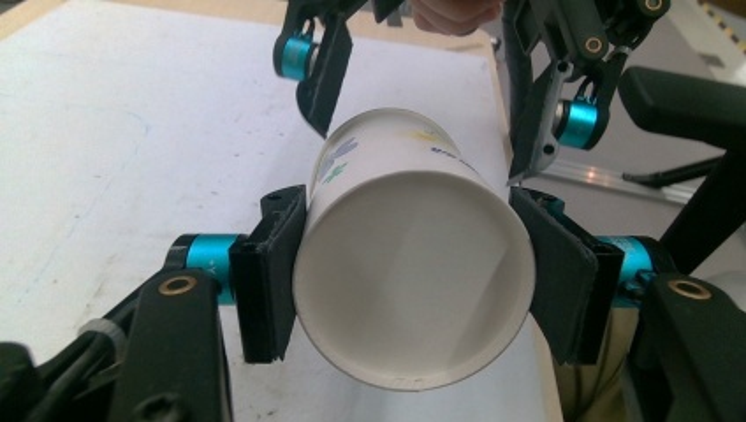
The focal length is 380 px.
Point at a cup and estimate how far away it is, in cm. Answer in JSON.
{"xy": [412, 278], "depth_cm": 8.2}
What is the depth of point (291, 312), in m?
0.085
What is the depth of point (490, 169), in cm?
32.5
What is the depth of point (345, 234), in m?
0.080
